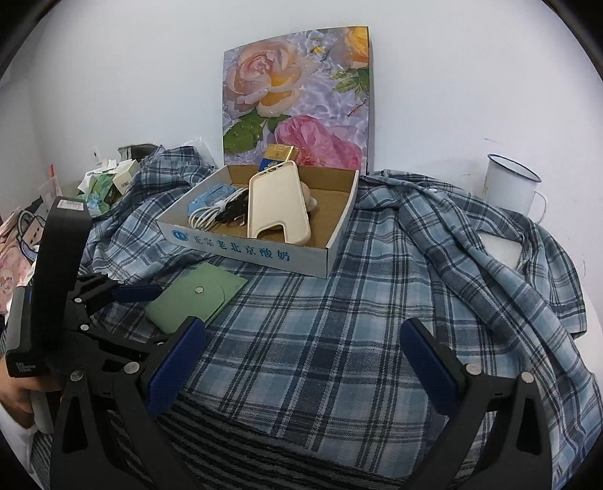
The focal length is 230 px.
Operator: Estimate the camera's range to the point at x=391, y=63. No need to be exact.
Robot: 11 in
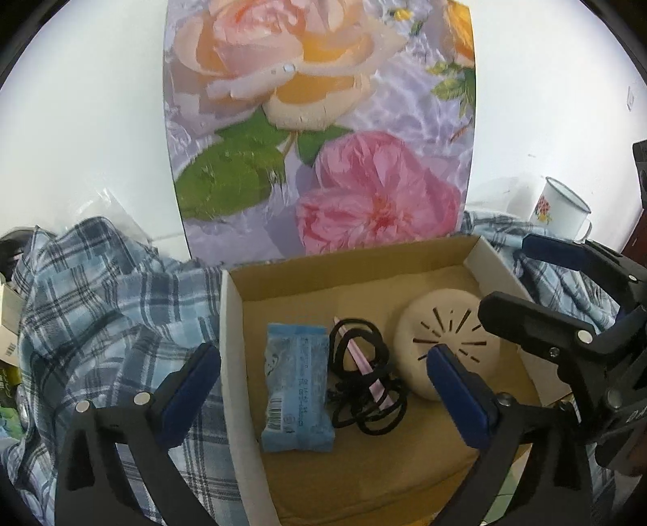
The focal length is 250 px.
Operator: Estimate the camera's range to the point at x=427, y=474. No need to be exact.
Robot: 4 in
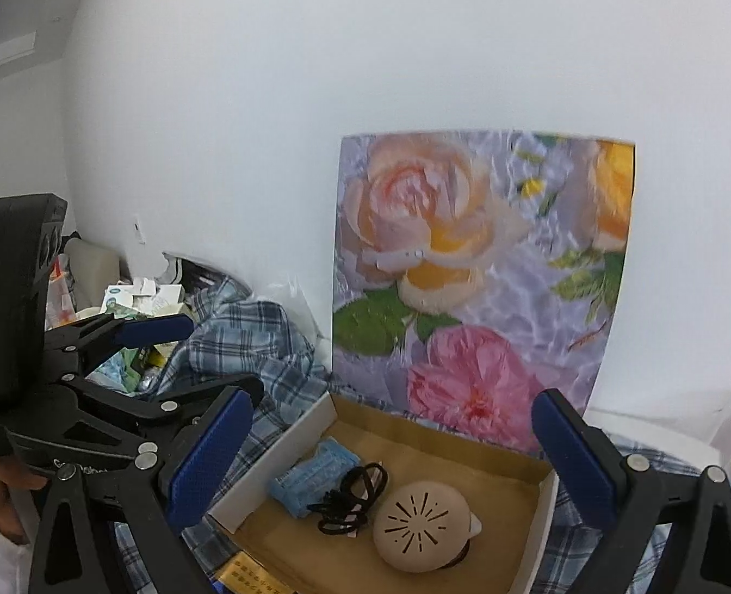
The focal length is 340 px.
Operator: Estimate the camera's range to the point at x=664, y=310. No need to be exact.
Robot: 9 in
